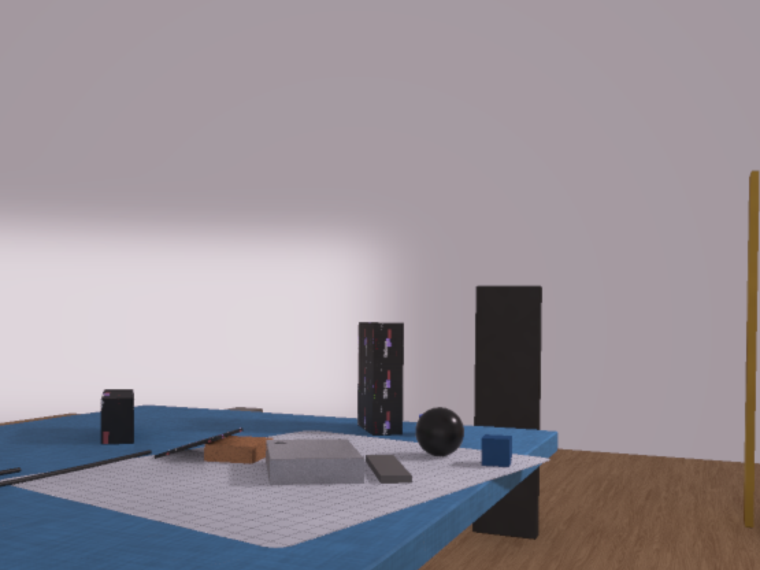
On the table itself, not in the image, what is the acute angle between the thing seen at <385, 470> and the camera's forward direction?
About 8°.
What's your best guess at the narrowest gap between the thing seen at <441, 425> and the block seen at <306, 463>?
About 8.5 centimeters.
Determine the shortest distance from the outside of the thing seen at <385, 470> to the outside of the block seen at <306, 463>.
About 1.6 centimeters.
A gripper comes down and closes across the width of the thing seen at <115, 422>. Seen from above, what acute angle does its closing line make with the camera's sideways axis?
About 18°.
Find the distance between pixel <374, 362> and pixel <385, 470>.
About 30.9 centimeters.
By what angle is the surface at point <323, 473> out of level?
About 90°.
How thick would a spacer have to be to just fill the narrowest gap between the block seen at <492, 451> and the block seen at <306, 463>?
About 14.1 centimeters.
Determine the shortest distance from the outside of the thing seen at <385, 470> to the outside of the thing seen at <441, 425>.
About 4.2 centimeters.
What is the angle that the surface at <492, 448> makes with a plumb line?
About 0°.
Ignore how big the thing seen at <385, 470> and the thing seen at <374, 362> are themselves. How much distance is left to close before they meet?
About 19.9 centimeters.
